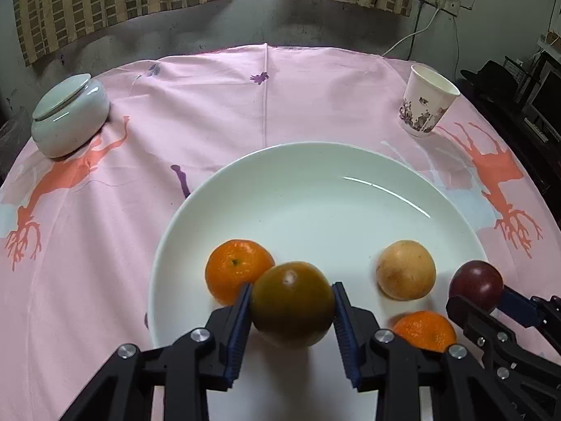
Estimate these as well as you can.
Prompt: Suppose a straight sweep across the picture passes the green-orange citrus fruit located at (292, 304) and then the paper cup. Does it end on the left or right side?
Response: right

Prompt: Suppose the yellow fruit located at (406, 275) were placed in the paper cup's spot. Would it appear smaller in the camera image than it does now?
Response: yes

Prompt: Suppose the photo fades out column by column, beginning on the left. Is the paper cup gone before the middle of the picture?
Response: no

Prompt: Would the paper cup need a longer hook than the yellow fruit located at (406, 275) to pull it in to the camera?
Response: yes

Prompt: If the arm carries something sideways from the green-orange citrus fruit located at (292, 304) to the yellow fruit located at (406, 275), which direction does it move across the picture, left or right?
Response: right

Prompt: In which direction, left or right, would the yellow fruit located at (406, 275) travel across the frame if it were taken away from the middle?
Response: right

